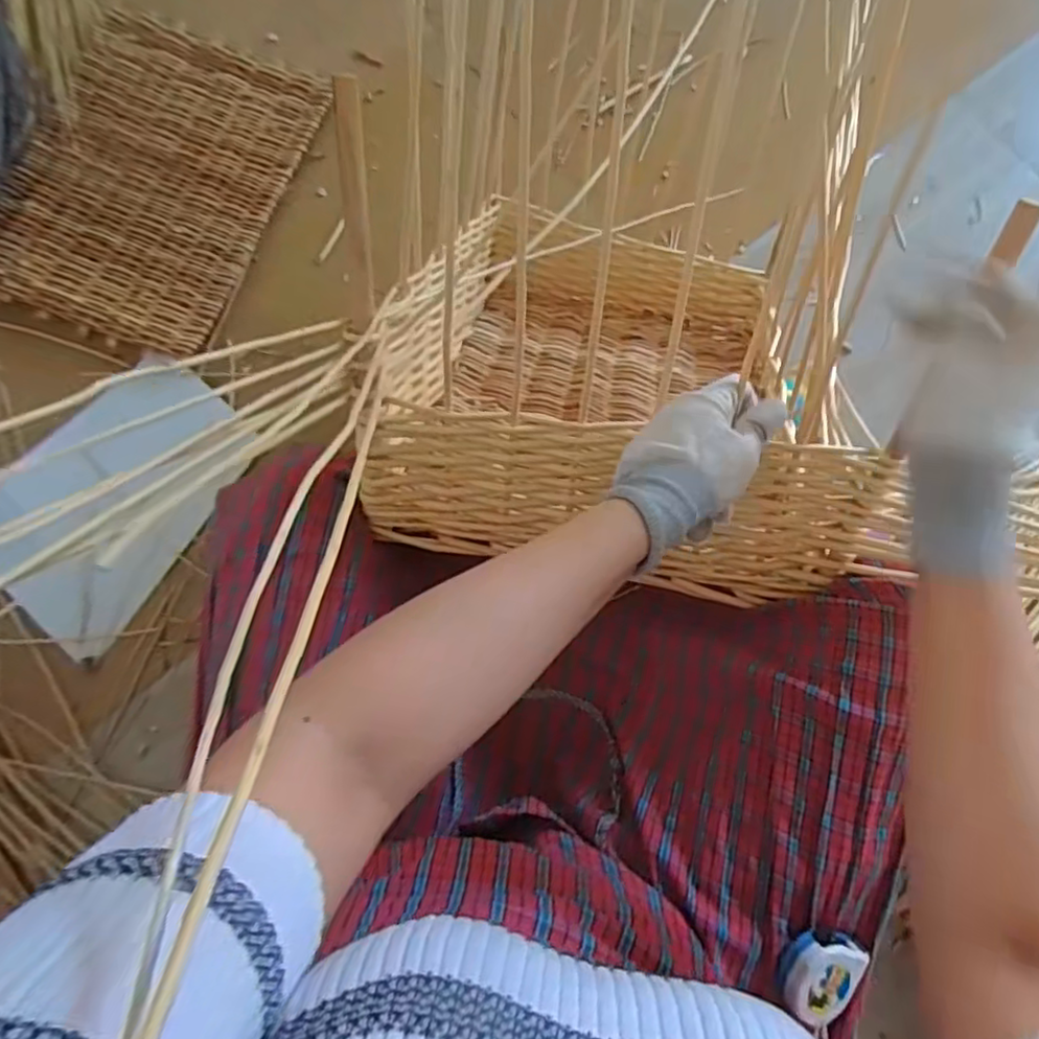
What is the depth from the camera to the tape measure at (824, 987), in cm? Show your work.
Edge pixels: (814, 932), (814, 1031)
Actual size parallel to the image plane: about 6.5 cm
Size in pixels = 1031 - 932 = 99 px
Focal length: about 680 px
Depth = focal length * actual size / size in pixels = 680 * 6.5 / 99 = 44.6 cm
